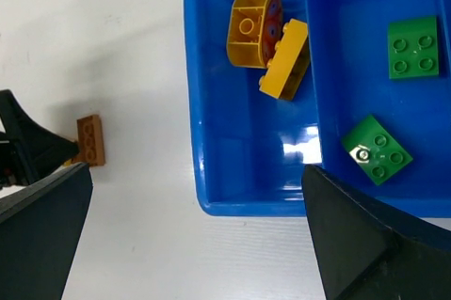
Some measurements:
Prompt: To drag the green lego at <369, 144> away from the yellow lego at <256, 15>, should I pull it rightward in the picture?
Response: yes

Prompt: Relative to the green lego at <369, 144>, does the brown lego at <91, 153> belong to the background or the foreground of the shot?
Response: the background

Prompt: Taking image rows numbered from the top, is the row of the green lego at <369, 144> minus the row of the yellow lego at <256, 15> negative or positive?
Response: positive

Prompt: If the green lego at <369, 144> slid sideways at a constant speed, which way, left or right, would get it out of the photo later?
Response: left

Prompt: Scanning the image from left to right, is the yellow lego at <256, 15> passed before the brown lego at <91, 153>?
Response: no

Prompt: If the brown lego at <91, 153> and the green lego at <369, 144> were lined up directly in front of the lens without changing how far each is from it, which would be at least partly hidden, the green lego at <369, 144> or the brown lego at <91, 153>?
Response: the brown lego

